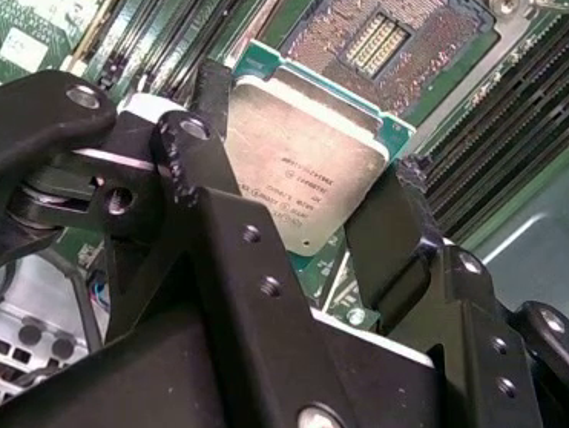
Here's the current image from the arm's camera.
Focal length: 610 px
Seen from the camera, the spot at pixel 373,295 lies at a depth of 13.4 cm.
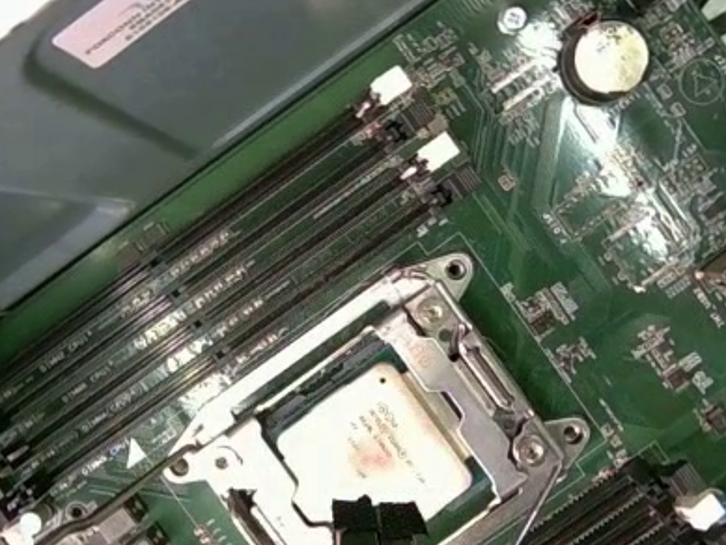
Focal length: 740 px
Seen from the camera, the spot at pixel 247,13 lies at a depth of 12.0 cm.
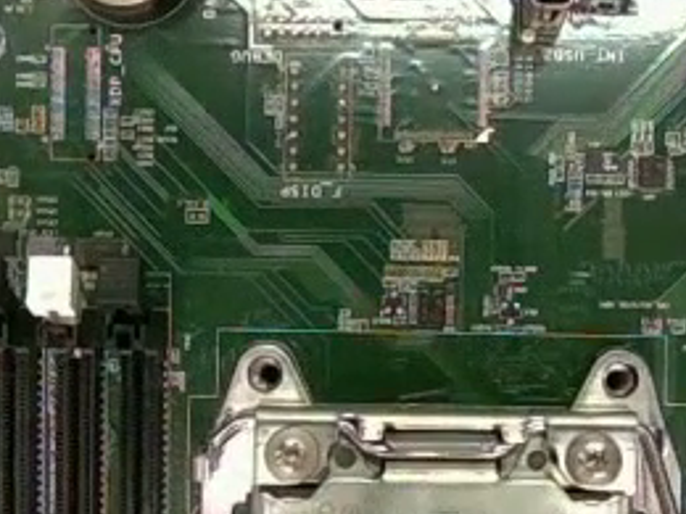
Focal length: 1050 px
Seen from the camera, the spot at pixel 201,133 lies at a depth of 17.0 cm.
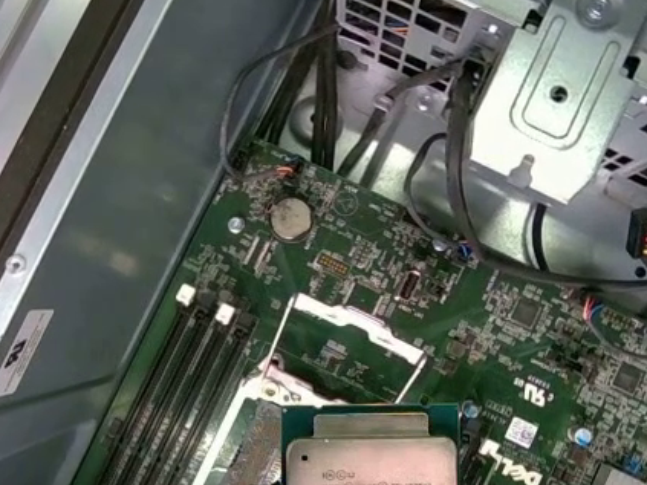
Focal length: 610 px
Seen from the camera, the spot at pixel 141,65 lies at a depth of 15.8 cm.
